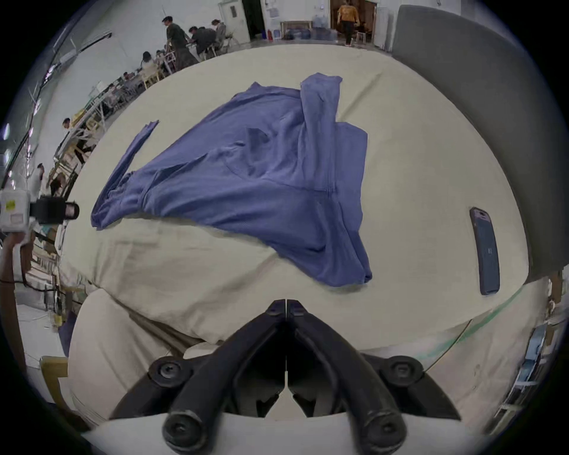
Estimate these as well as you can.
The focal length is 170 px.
Prompt: Which is farther out, point (324, 309) or point (141, 227)?
Response: Point (141, 227).

Prompt: Which one is closer to the lens, point (404, 144) or point (307, 84), in this image?
Response: Point (404, 144).

Prompt: Give me the depth of point (210, 224).
Response: 19.9 cm.

Prompt: Which object has the greater depth, point (341, 186) or point (348, 97)?
Response: Point (348, 97).

